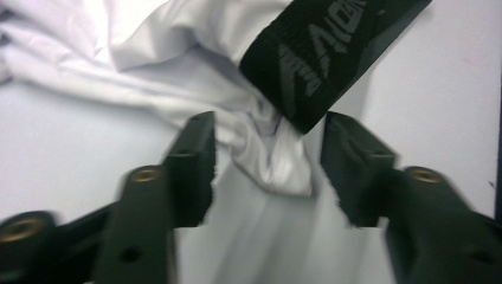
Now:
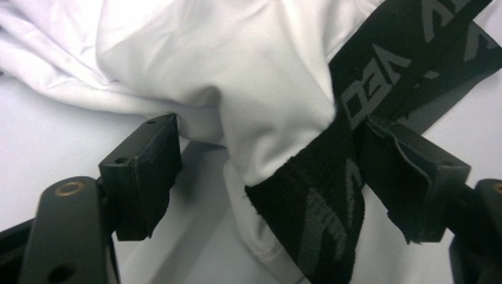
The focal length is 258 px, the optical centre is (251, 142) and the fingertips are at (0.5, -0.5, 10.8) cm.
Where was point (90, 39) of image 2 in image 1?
[101, 41]
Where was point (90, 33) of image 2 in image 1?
[101, 37]
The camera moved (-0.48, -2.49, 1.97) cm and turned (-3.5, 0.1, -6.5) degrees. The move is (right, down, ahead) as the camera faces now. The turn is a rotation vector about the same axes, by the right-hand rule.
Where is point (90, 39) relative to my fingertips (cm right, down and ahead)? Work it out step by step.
Same point in image 1: (101, 41)
Lens distortion: small
Without the rotation = (101, 41) rotated by (3.5, -0.1, 6.5) degrees = (110, 5)
Parallax in y = 5 - 39 = -34 px
Pixels from centre = 5 - 142 = -137 px
Depth = (focal length · move down - pixels from centre · move ahead) / parallax = (258 · (-2.49) - (-137) · 1.97) / (-34) = (-642.42 - (-269.89)) / (-34) = -372.53 / (-34) = 11.0 cm
Right of the camera = (x - centre x) · depth / focal length = (90 - 251) · 11.0 / 258 = -6.9 cm
Down from the camera = (y - centre y) · depth / focal length = (39 - 142) · 11.0 / 258 = -4.4 cm
Offset = (right, down, depth) - fingertips = (-6.9, -4.4, 11.0) - (0.5, -0.5, 10.8) = (-7.4, -3.9, 0.2) cm
Is that point where the fingertips would close? no
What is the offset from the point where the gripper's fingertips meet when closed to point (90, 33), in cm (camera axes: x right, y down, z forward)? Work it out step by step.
Same point in image 1: (101, 37)
Lens distortion: small
Without the rotation = (101, 37) rotated by (3.5, -0.1, 6.5) degrees = (110, 1)
Parallax in y = 1 - 33 = -32 px
Pixels from centre = 1 - 142 = -141 px
Depth = (focal length · move down - pixels from centre · move ahead) / parallax = (258 · (-2.49) - (-141) · 1.97) / (-32) = (-642.42 - (-277.77)) / (-32) = -364.65 / (-32) = 11.4 cm
Right of the camera = (x - centre x) · depth / focal length = (90 - 251) · 11.4 / 258 = -7.1 cm
Down from the camera = (y - centre y) · depth / focal length = (33 - 142) · 11.4 / 258 = -4.8 cm
Offset = (right, down, depth) - fingertips = (-7.1, -4.8, 11.4) - (0.5, -0.5, 10.8) = (-7.6, -4.3, 0.6) cm
Is that point where the fingertips would close? no
